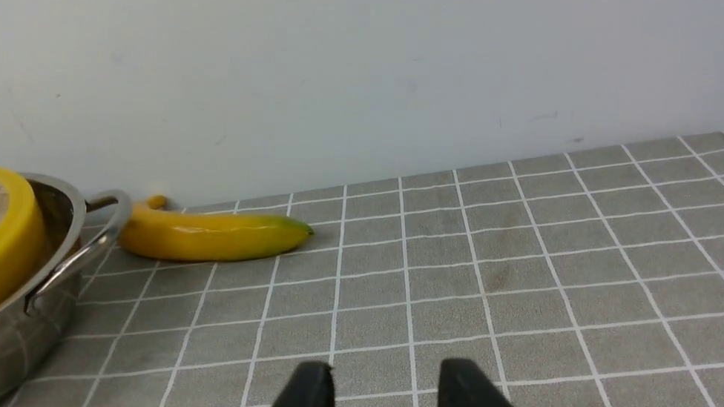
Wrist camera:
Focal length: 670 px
By my estimate, pixel (355, 250) is 19 in from the camera.
The distance between the camera and pixel (419, 308) comes out to 16 in.
Pixel (305, 285) sits 18 in from the camera.
